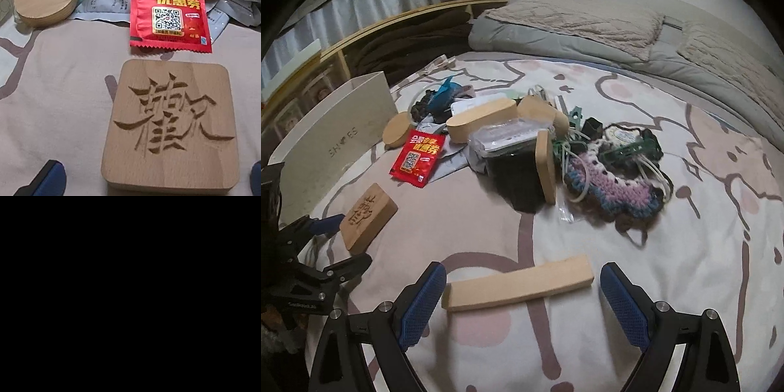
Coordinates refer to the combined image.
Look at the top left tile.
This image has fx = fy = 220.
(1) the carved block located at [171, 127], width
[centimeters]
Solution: 6.2 centimetres
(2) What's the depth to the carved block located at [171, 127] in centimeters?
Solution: 10.6 centimetres
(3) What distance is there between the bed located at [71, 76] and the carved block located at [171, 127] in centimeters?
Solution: 7.9 centimetres
